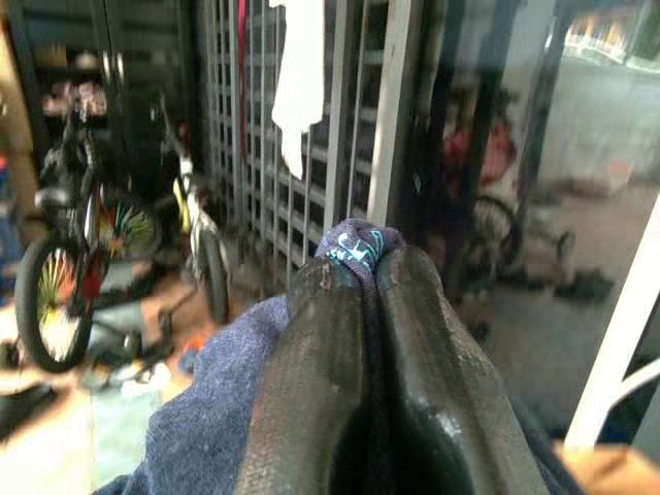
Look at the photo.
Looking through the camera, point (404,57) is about 88.0cm away.
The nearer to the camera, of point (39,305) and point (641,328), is point (641,328).
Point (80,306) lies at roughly 126.9cm from the camera.
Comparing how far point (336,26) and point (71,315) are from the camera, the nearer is point (336,26).
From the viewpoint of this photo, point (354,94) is 104.5cm away.
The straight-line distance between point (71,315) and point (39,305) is 15.6cm.
